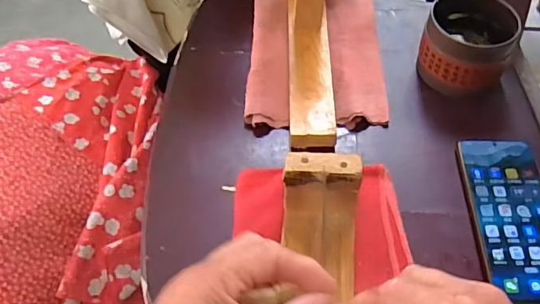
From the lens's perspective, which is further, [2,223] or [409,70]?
[2,223]

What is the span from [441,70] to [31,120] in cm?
59.9

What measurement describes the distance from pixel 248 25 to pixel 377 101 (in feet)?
0.63

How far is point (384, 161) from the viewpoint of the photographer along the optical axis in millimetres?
470

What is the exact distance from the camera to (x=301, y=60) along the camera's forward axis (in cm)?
52.8

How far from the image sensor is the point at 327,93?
49.3cm

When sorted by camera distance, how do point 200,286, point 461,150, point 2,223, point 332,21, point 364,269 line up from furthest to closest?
1. point 2,223
2. point 332,21
3. point 461,150
4. point 364,269
5. point 200,286

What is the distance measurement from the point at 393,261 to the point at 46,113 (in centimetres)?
59.5

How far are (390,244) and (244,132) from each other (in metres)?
0.18

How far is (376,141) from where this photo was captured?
1.590ft

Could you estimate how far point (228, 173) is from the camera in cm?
46.5

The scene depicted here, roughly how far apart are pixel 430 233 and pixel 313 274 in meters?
0.19

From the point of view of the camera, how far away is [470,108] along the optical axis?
500 millimetres

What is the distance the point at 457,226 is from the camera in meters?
0.42

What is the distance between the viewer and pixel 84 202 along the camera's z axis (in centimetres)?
71.2

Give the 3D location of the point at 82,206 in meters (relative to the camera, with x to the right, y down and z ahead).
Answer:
(-0.259, 0.076, 0.710)

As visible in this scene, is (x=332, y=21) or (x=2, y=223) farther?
(x=2, y=223)

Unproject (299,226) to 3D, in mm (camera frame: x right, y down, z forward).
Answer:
(26, 63, 405)

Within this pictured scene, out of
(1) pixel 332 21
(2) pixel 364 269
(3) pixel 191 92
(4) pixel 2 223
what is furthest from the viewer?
(4) pixel 2 223

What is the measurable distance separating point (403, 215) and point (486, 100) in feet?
0.59

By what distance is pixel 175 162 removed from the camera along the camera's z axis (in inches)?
18.33

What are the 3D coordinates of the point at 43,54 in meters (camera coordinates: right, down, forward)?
(-0.382, -0.169, 0.852)

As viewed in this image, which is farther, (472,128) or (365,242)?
(472,128)
